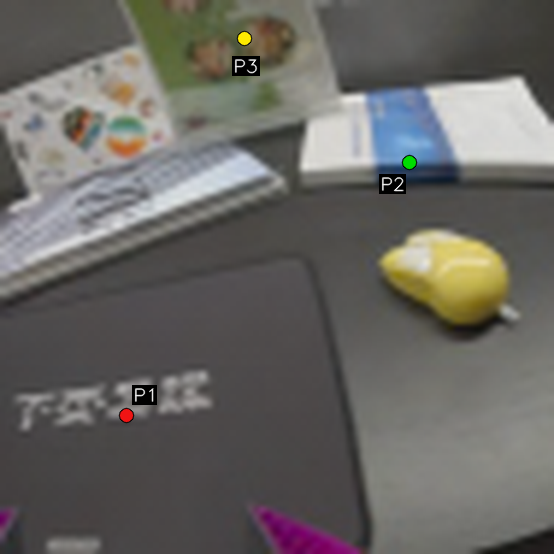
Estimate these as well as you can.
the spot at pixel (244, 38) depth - 22.2 inches
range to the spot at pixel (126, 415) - 11.7 inches
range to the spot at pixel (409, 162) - 18.6 inches
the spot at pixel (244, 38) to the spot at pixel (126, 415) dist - 18.0 inches
